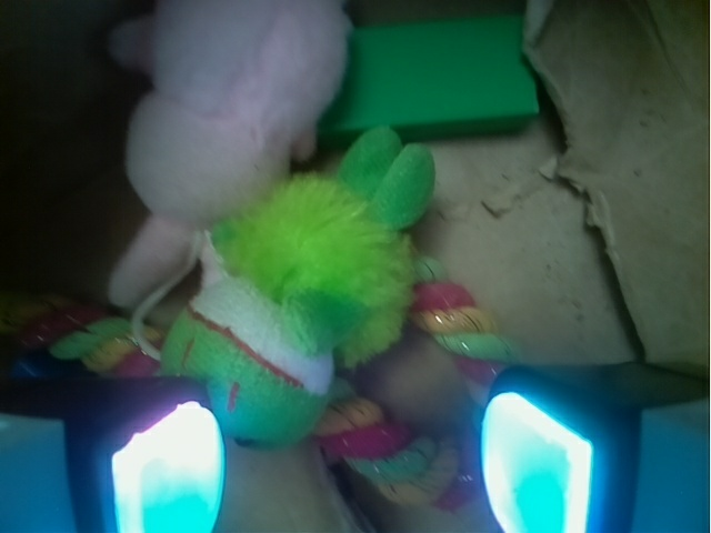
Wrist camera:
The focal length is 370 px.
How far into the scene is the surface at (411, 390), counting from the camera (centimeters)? around 11.0 cm
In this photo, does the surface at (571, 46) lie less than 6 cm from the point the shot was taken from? no
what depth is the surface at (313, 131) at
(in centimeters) around 8.9 cm
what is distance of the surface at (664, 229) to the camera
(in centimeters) around 10.6 cm
